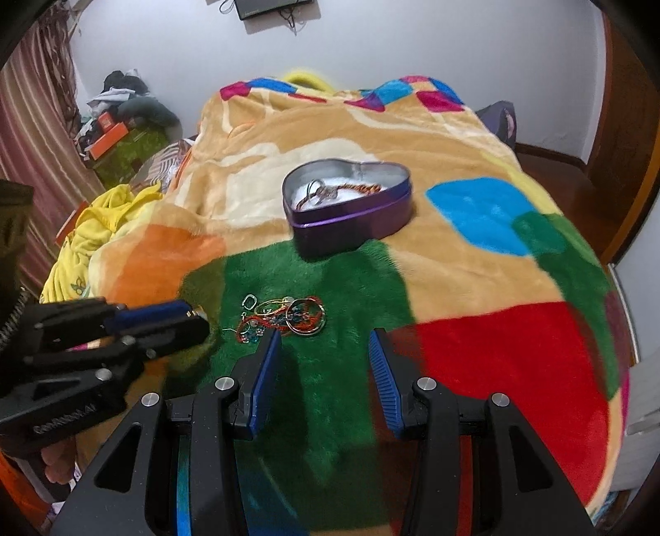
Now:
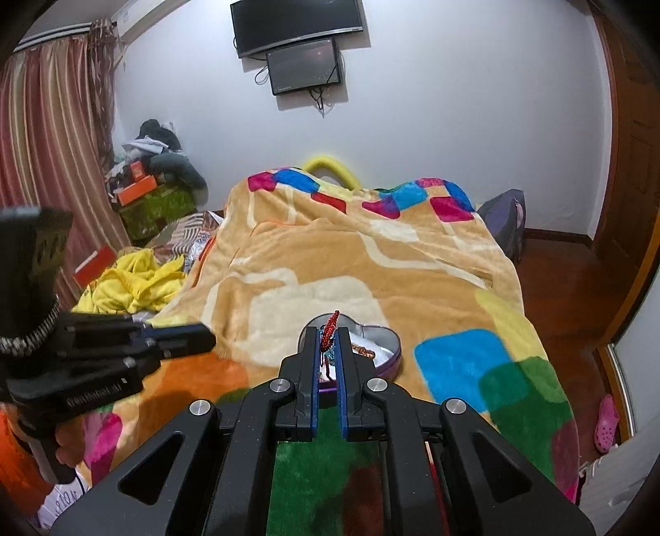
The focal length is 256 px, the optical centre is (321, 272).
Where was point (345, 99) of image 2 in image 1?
[317, 16]
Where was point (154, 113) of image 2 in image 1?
[116, 66]
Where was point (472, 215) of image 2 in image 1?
[463, 107]
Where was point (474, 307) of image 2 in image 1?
[484, 160]
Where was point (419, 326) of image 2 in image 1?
[426, 173]
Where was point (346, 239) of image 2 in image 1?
[329, 111]
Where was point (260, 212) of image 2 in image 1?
[235, 117]
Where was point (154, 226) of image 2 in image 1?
[130, 171]
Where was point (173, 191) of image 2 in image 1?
[145, 134]
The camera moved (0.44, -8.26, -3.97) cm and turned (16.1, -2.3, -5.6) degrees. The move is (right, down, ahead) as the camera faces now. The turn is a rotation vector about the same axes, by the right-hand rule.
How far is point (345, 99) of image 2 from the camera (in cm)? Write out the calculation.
Same point in image 1: (317, 16)
Lens distortion: too large to triangulate
Depth ≈ 117.4 cm
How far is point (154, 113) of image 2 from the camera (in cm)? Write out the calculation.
Same point in image 1: (116, 66)
Lens distortion: too large to triangulate
Depth ≈ 136.8 cm
